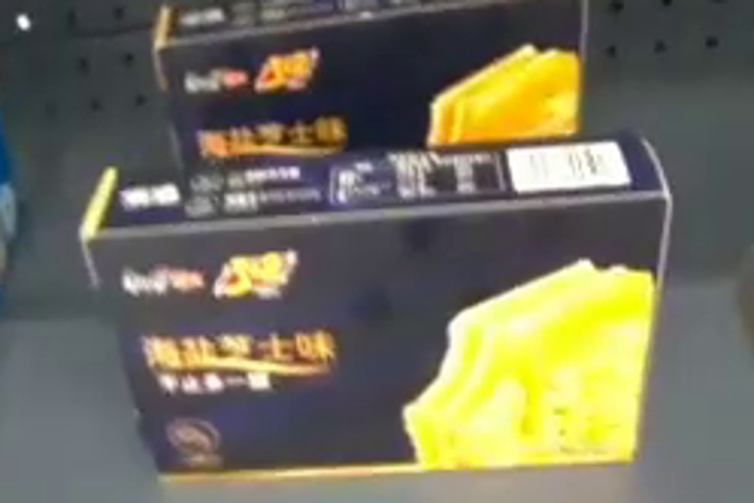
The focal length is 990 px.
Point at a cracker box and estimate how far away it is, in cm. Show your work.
Pixel: (380, 307)
Opposite edges: (118, 329), (656, 297)
Size in the image = sqrt((656 - 118)^2 + (329 - 297)^2) = 539 px
Real size ≈ 15.8 cm
Distance = focal length * real size / size in the image = 990 * 15.8 / 539 = 29.0 cm
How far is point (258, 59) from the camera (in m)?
0.371
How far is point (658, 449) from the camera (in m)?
0.325
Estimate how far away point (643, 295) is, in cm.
27.8
